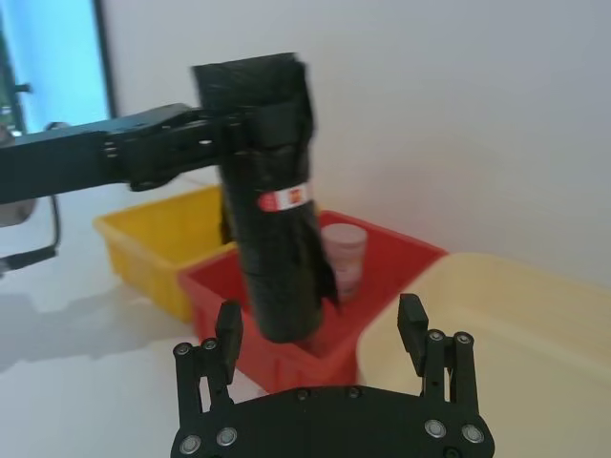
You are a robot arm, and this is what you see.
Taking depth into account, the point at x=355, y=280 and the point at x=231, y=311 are 266 millimetres apart.
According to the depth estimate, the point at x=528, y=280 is 376 millimetres from the camera.
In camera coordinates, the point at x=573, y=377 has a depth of 345 millimetres.
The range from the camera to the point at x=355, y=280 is 417 millimetres.
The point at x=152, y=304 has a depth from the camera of 407 millimetres.
